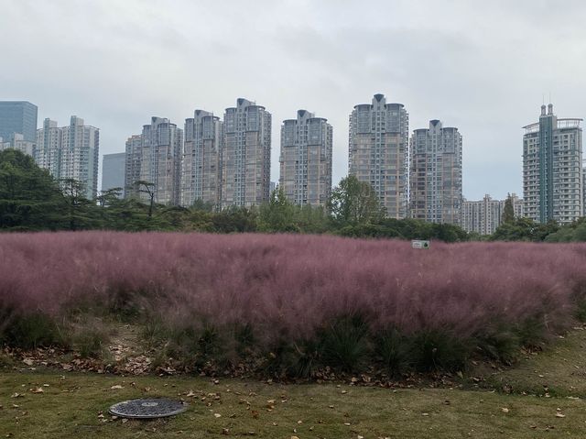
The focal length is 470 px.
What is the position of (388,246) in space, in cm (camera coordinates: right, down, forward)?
(265, 74, 1295)

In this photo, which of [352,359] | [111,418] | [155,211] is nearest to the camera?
[111,418]

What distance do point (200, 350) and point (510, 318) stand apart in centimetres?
406

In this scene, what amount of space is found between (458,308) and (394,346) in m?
1.01

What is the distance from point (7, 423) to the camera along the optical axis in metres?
3.83

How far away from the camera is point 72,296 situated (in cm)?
685

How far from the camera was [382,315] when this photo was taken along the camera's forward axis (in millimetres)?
5605

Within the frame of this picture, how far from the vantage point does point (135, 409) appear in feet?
13.5

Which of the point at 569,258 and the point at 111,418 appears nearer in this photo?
the point at 111,418

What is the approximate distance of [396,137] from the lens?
192ft

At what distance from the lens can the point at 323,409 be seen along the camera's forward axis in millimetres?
4352

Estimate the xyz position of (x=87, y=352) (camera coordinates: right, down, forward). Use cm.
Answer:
(-253, 163, 574)

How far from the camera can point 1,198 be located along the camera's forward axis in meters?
25.3

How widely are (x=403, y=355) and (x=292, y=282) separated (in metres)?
1.71

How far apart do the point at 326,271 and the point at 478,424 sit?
3126mm

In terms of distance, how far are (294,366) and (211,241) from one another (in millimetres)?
6763

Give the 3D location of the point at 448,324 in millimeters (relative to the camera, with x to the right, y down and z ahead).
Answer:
(1874, 1271, 5637)

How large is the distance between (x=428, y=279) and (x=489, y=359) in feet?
4.21

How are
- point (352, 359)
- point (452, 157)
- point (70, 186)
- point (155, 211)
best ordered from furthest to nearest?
point (452, 157) > point (155, 211) > point (70, 186) > point (352, 359)

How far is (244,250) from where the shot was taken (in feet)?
33.5

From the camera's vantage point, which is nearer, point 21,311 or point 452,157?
point 21,311

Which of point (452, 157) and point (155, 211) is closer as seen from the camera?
point (155, 211)

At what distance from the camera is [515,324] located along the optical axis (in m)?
6.34
